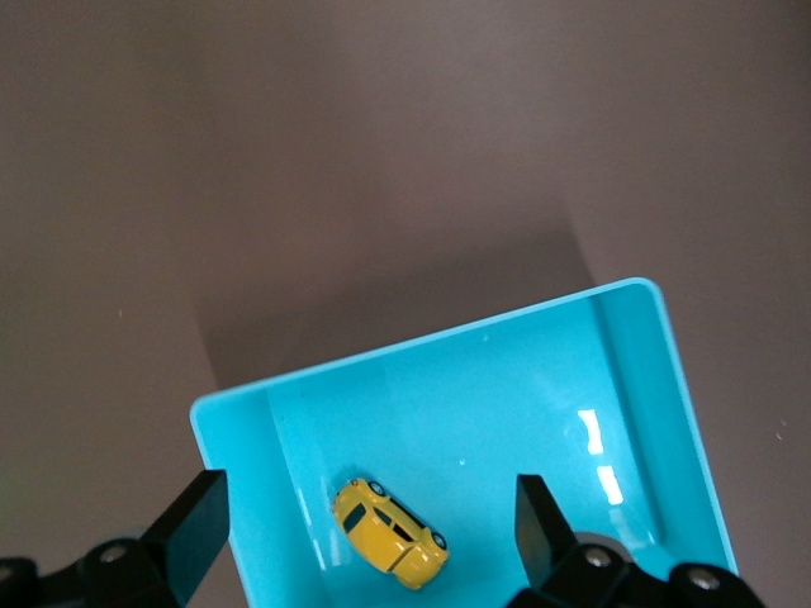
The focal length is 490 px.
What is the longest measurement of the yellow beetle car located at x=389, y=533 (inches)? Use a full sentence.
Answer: Along its longest axis, the yellow beetle car located at x=389, y=533 measures 4.1 inches.
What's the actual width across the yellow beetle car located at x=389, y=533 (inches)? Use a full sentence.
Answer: The estimated width of the yellow beetle car located at x=389, y=533 is 2.0 inches.
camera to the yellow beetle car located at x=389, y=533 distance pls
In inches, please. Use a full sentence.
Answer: The yellow beetle car located at x=389, y=533 sits 15.6 inches from the camera.
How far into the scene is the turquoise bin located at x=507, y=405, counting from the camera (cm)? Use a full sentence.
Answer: The camera sees the turquoise bin located at x=507, y=405 at a depth of 41.9 centimetres.
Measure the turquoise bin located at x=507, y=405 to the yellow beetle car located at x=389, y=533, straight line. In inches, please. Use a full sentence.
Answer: The segment joining the turquoise bin located at x=507, y=405 and the yellow beetle car located at x=389, y=533 has a length of 5.6 inches.
